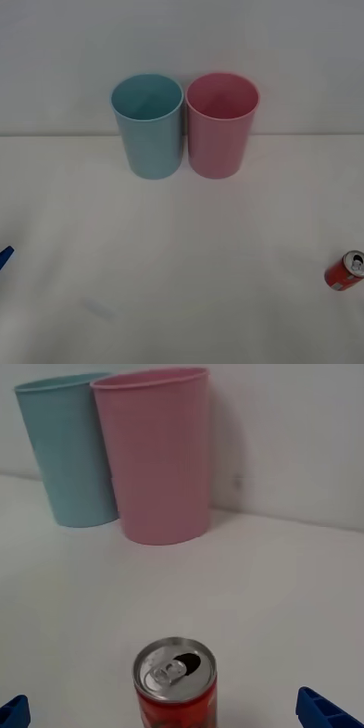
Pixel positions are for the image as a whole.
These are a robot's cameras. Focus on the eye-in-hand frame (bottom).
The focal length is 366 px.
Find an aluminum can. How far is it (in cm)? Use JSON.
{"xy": [176, 710], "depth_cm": 21.0}
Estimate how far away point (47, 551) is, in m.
0.588
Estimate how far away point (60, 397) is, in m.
0.518
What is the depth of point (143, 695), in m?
0.215
